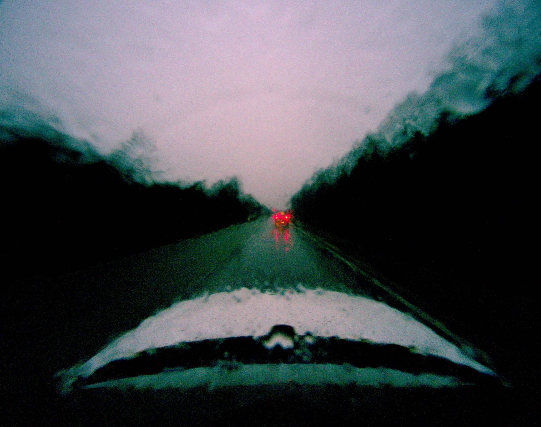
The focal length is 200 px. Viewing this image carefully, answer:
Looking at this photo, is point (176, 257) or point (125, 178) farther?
point (125, 178)

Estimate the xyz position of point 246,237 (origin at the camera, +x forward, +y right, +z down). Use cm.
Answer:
(1272, -176, 158)

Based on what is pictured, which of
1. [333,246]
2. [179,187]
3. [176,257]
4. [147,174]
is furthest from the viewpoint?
[179,187]

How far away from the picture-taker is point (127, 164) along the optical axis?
45.8 ft

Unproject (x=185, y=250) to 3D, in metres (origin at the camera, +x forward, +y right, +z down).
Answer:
(8.89, -3.89, 1.64)

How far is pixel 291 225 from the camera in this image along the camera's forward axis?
23534mm

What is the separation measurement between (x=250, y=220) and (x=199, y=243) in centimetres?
3634

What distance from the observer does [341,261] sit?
6543 mm

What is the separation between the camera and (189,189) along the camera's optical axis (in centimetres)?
2471

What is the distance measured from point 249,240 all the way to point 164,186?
14.2 meters

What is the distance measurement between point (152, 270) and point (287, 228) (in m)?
18.4

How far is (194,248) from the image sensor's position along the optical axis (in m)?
9.34

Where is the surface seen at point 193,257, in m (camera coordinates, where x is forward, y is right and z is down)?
(7.41, -2.97, 1.63)

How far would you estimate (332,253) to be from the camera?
25.2ft

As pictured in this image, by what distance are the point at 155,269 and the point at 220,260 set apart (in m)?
1.89

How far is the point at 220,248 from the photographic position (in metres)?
9.14

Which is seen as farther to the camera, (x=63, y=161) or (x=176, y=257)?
(x=63, y=161)

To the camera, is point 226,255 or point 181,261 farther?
point 226,255

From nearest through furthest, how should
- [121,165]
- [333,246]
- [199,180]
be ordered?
1. [333,246]
2. [121,165]
3. [199,180]

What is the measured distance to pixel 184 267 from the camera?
6.07m

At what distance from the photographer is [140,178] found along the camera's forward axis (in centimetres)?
1585

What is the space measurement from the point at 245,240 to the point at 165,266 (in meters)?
5.67

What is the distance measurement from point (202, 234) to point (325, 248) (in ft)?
33.6
